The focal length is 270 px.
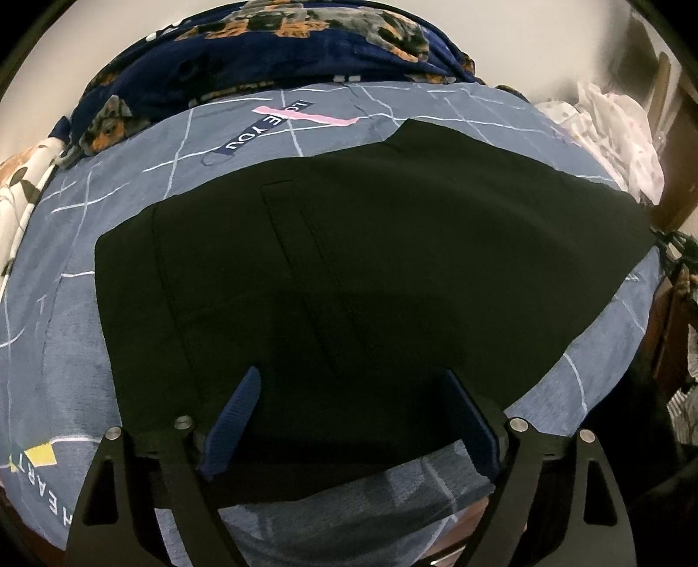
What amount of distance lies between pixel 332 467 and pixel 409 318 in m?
0.079

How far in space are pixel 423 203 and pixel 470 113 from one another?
315mm

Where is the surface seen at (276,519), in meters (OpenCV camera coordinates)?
(-0.033, 0.102, 0.087)

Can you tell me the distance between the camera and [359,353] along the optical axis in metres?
0.120

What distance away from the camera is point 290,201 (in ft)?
0.464

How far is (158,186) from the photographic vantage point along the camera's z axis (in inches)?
7.39

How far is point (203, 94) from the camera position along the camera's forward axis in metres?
0.258

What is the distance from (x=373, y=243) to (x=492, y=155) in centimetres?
20.1

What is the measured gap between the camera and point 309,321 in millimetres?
122

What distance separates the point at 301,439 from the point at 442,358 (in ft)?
0.248

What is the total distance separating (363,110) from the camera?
0.272 m

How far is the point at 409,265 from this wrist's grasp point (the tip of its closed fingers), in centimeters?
6.0

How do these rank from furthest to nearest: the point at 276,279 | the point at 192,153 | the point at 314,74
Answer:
the point at 314,74
the point at 192,153
the point at 276,279

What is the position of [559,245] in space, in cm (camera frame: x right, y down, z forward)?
(17.6, -4.2, 17.3)

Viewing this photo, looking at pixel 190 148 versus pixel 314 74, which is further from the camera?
pixel 314 74

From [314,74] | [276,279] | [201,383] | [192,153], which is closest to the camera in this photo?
[201,383]

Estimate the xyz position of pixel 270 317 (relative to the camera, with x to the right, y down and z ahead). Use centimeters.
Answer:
(-3.7, 1.0, 12.0)

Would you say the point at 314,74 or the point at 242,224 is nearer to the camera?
the point at 242,224

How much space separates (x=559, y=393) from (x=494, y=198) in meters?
0.155

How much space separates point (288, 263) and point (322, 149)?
0.488 ft

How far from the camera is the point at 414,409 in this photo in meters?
0.112

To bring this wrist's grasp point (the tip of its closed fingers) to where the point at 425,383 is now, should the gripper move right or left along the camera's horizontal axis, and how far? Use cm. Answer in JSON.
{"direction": "right", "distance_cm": 3.6}

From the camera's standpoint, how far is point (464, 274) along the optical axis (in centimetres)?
14.4

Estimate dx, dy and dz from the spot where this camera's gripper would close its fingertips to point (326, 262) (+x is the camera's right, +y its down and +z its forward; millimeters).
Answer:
(-11, -51, 2)

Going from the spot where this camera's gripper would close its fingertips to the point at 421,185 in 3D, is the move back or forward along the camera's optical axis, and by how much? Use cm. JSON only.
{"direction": "forward", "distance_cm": 3.8}

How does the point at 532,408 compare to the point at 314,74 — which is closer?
the point at 532,408

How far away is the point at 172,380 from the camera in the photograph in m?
0.100
